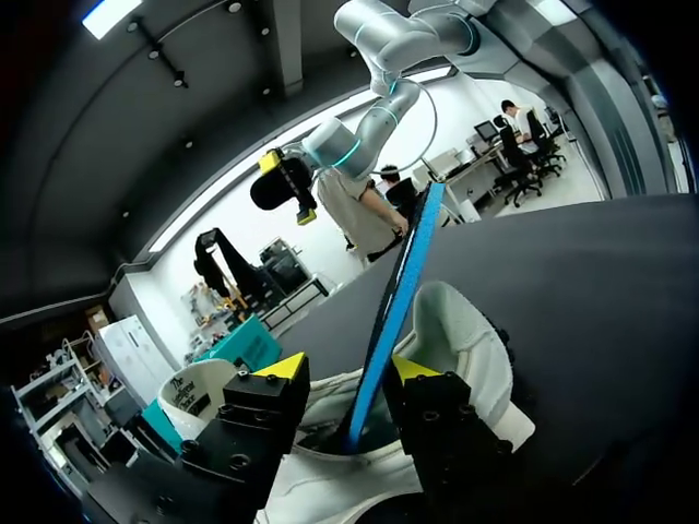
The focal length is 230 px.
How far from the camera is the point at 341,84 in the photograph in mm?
2732

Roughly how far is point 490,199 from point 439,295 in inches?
163.45

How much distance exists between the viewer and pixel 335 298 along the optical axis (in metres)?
0.84

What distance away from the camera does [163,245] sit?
260.1cm

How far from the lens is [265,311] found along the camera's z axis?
8.780 ft

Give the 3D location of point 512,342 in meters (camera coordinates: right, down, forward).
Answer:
(0.154, 0.070, 0.167)

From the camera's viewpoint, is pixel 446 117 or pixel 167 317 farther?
pixel 446 117

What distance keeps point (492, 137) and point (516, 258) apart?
456.0 centimetres

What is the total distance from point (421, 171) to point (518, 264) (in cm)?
334.3

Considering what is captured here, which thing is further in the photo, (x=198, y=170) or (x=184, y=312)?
(x=184, y=312)

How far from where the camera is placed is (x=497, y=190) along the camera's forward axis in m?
3.30

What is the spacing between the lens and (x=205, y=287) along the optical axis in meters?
3.00

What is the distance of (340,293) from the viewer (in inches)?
33.99

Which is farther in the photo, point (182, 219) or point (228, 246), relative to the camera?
point (182, 219)

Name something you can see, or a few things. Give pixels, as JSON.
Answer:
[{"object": "blue insole", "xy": [402, 274]}]

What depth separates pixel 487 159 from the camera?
281.3cm

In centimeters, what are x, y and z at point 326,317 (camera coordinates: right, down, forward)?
(-6.7, 15.2, 69.3)

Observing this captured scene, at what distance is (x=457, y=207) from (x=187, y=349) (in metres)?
4.55
